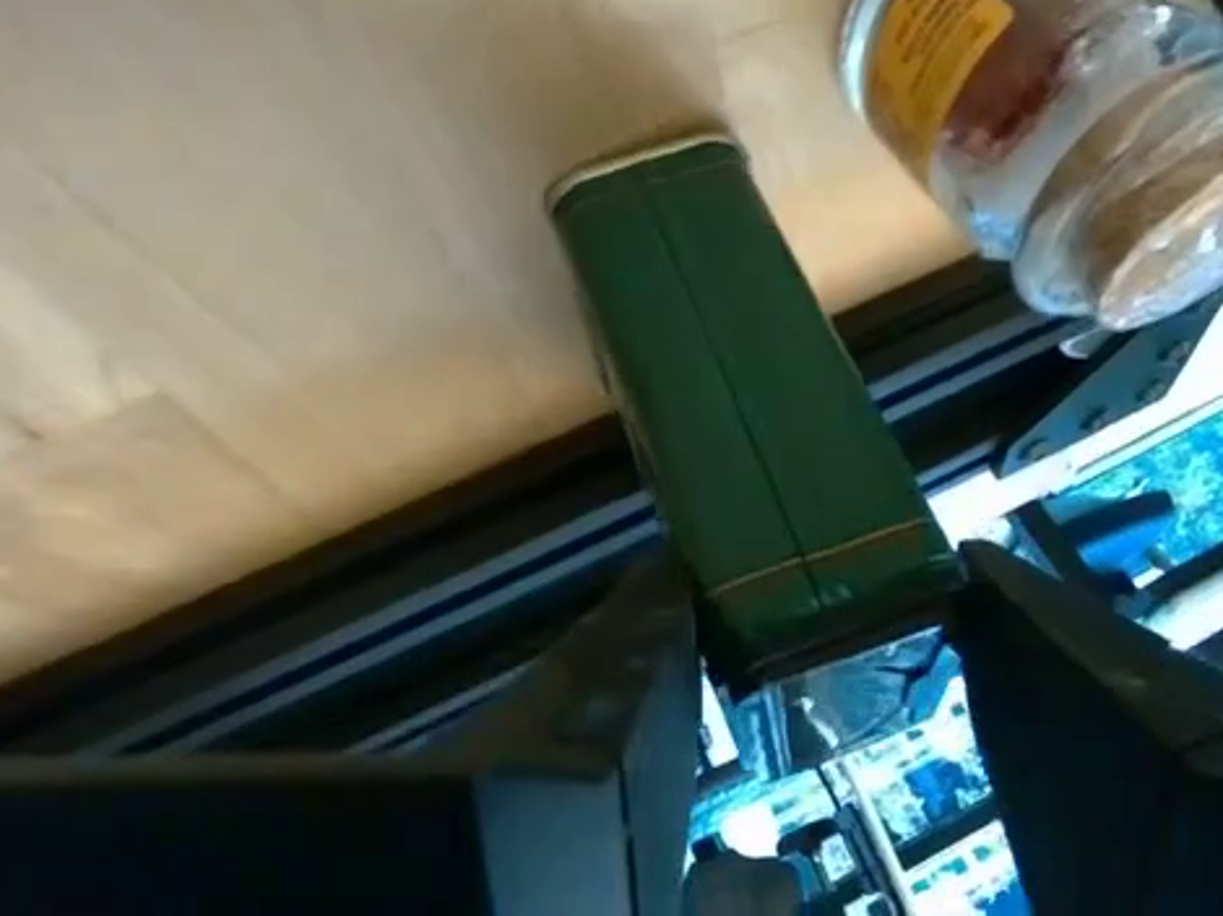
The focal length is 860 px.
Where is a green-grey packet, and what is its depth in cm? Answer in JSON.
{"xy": [753, 409], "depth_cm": 10.6}
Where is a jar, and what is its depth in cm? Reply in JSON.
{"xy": [1091, 121], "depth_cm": 10.5}
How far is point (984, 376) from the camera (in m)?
0.207
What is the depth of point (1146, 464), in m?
2.846
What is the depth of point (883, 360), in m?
0.186
